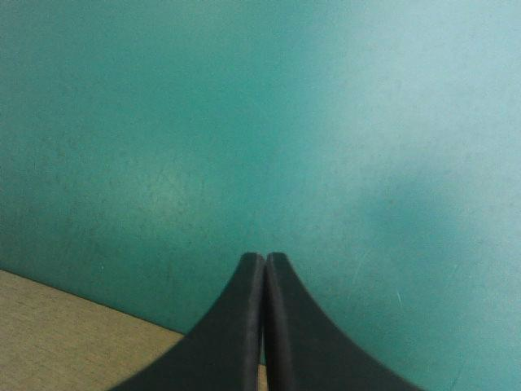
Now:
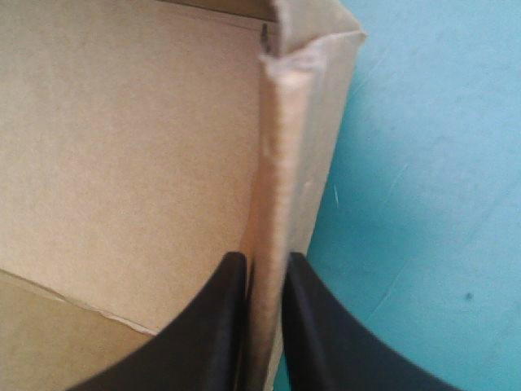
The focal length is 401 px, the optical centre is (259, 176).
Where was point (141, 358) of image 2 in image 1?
on the gripper
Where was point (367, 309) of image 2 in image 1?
out of view
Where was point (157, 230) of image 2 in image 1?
hidden
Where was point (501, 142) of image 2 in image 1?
out of view
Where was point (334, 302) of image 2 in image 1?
on the gripper
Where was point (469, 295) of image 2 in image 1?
out of view
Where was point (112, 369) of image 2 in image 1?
on the gripper
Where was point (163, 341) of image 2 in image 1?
on the gripper
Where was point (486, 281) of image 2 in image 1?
out of view
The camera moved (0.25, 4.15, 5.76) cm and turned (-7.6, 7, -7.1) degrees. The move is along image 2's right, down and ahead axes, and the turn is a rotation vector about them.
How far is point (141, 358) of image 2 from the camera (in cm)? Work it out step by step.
Match in image 1: it moves with the camera, so can't triangulate
Estimated depth: about 6.7 cm
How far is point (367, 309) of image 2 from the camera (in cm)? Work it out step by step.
Match in image 1: out of view, so can't triangulate
Estimated depth: about 19.9 cm
